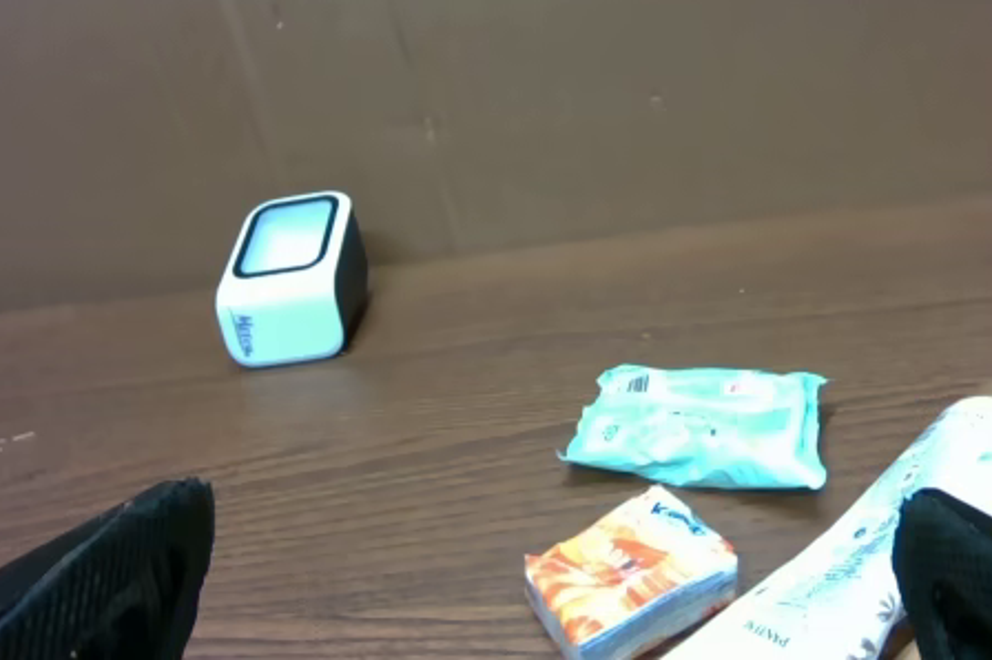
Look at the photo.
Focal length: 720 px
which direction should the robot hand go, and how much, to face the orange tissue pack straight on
The offset is 27 mm right and 155 mm down.
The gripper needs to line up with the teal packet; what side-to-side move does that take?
My estimate is 74 mm right.
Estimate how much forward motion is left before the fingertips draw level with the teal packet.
Around 212 mm to go.
